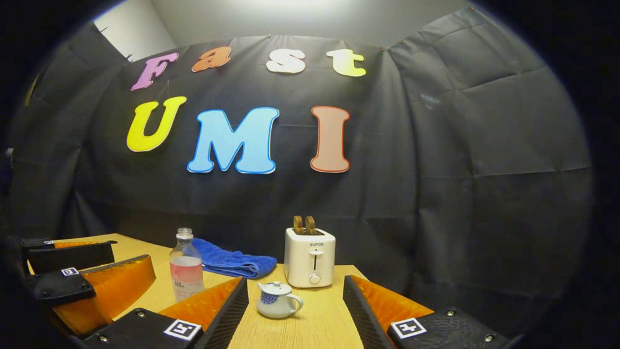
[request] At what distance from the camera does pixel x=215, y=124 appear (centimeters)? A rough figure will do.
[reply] approx. 55cm
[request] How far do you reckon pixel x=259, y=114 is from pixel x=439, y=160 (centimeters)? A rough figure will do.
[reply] approx. 55cm
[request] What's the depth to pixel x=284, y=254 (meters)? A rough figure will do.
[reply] approx. 0.52m
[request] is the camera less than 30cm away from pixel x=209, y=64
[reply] no
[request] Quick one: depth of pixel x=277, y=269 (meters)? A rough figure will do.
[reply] approx. 0.48m
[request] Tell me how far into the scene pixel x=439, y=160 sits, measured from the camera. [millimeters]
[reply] approx. 495mm
